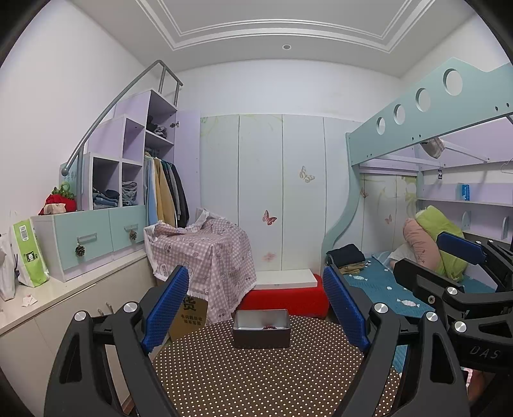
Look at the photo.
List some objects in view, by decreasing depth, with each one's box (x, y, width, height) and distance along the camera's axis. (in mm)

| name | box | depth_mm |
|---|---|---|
| white flat box | [253, 269, 65, 21] | 1627 |
| folded dark clothes | [326, 243, 39, 25] | 1565 |
| folded dark clothes | [154, 126, 13, 13] | 1521 |
| tan jacket | [154, 158, 22, 69] | 1374 |
| folded dark clothes | [122, 181, 15, 25] | 1150 |
| cardboard box | [169, 296, 39, 45] | 1144 |
| pink checkered cloth | [144, 210, 112, 114] | 1100 |
| folded dark clothes | [103, 190, 17, 10] | 937 |
| folded dark clothes | [93, 197, 25, 10] | 806 |
| open gray box | [232, 310, 59, 39] | 515 |

